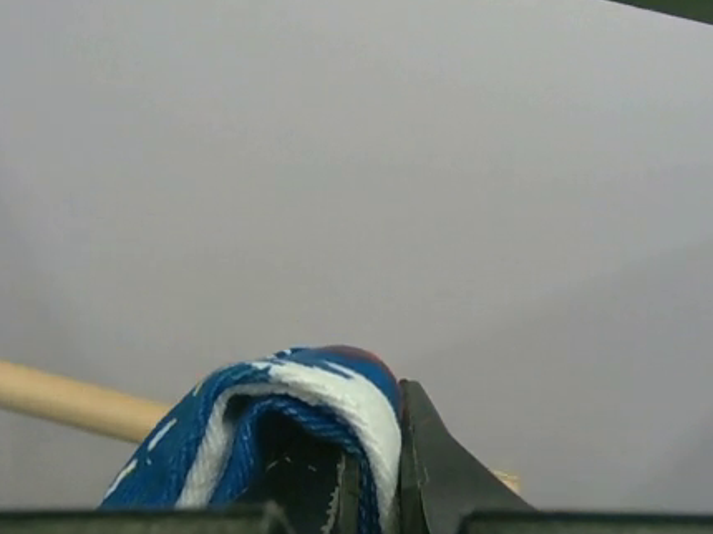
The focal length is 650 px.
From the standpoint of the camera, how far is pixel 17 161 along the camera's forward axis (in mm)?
720

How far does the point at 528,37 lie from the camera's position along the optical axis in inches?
24.27

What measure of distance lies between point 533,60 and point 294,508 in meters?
0.61

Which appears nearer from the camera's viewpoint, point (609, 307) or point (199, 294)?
point (609, 307)

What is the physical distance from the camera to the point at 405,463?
0.09m

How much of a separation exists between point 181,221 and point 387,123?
243mm

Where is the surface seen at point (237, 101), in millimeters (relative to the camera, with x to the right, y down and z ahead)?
(-119, -166, 671)

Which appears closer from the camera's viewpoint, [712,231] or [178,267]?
[712,231]

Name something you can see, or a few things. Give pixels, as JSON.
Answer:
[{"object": "blue trousers", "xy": [257, 405]}]

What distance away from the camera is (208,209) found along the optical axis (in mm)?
701

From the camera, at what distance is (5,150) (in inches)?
28.30

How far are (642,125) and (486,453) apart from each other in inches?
15.09

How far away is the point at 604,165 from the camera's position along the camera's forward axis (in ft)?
2.06

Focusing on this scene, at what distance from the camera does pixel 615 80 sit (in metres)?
0.61

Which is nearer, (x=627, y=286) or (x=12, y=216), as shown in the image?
(x=627, y=286)

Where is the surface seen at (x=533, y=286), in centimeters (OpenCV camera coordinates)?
(18.4, 2.0, 66.8)

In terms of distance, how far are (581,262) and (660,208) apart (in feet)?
0.30

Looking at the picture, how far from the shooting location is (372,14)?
634 millimetres
